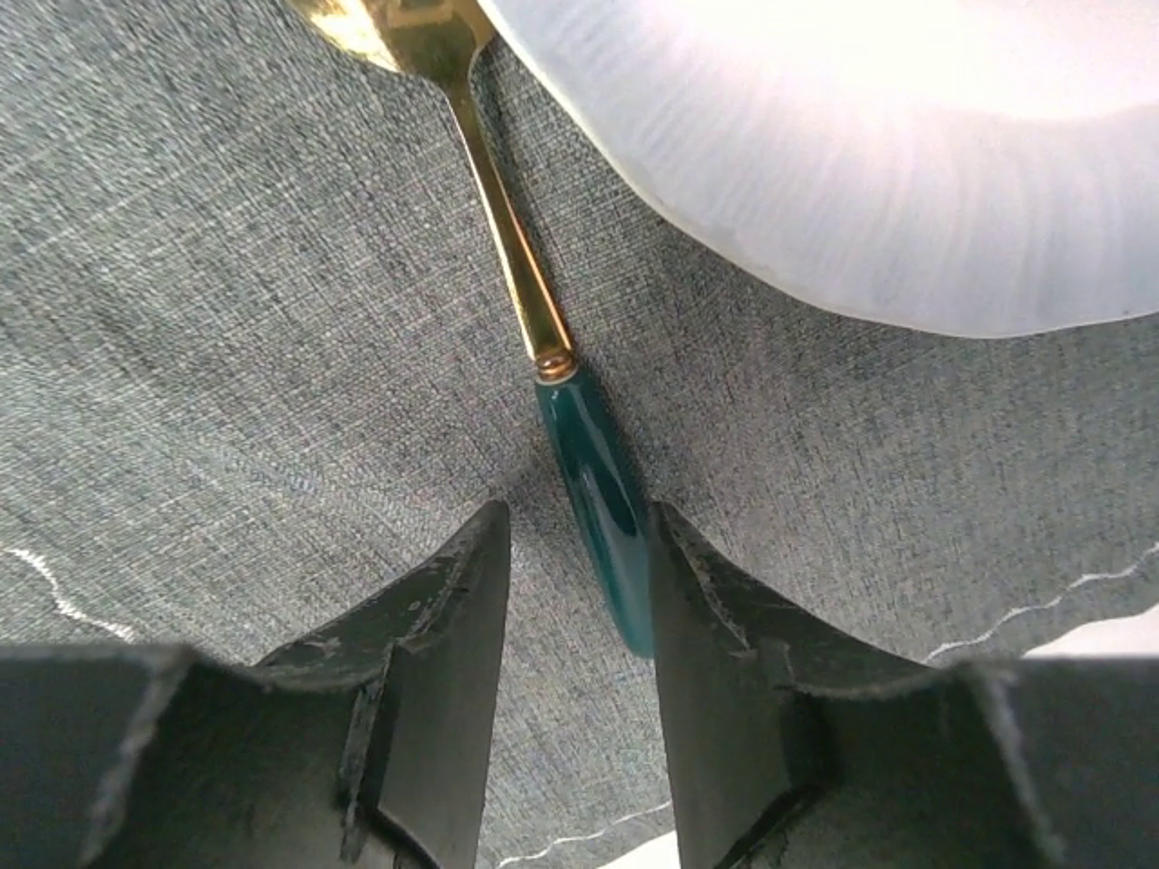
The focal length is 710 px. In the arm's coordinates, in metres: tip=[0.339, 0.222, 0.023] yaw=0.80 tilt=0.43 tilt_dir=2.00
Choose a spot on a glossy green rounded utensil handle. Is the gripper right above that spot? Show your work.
Glossy green rounded utensil handle: at (602, 484)
Going straight down, the gripper lands at: (569, 490)
Gap right in the image ~ 0.007 m
Gap up in the image ~ 0.001 m
Image right, in the arm's axes = (cos(yaw), sin(yaw)) = (cos(0.80), sin(0.80)) = (0.697, 0.717)
Image up, in the arm's axes = (-sin(yaw), cos(yaw)) = (-0.717, 0.697)
Move = gap right * image right + gap up * image up = 0.007 * (0.697, 0.717) + 0.001 * (-0.717, 0.697) = (0.004, 0.006) m
Target = tip + move = (0.339, 0.222) + (0.004, 0.006) = (0.343, 0.228) m
Distance to move = sqrt(0.004**2 + 0.006**2) = 0.007 m
Lined up (within 0.02 m)? 0.007 < 0.02, so yes
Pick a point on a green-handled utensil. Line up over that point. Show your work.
Green-handled utensil: at (431, 40)
Going straight down, the gripper lands at: (569, 490)
Gap right in the image ~ -0.022 m
Gap up in the image ~ 0.087 m
Image right, in the arm's axes = (cos(yaw), sin(yaw)) = (cos(0.80), sin(0.80)) = (0.697, 0.717)
Image up, in the arm's axes = (-sin(yaw), cos(yaw)) = (-0.717, 0.697)
Move = gap right * image right + gap up * image up = -0.022 * (0.697, 0.717) + 0.087 * (-0.717, 0.697) = (-0.078, 0.045) m
Target = tip + move = (0.339, 0.222) + (-0.078, 0.045) = (0.261, 0.267) m
Distance to move = sqrt((-0.078)**2 + 0.045**2) = 0.090 m
Lined up before moving (within 0.02 m)? 0.090 >= 0.02, so no
